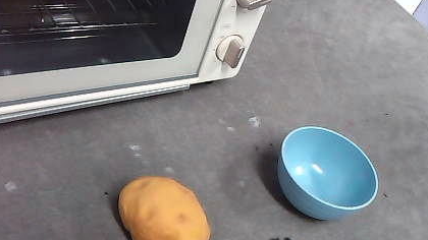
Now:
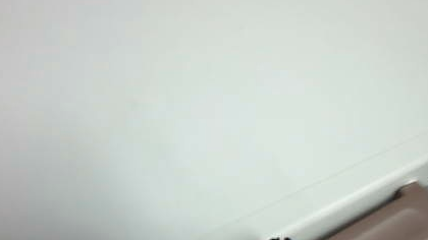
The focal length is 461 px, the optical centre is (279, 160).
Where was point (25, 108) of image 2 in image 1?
out of view
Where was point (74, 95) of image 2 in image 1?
out of view
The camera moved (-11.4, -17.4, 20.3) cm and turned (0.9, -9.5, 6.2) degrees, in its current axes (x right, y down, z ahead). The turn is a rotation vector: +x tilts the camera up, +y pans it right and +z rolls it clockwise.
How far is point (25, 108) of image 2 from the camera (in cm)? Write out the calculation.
Same point in image 1: out of view, so can't triangulate
Depth ≈ 19.3 cm
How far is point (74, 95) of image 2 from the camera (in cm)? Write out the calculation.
Same point in image 1: out of view, so can't triangulate
Depth ≈ 20.4 cm
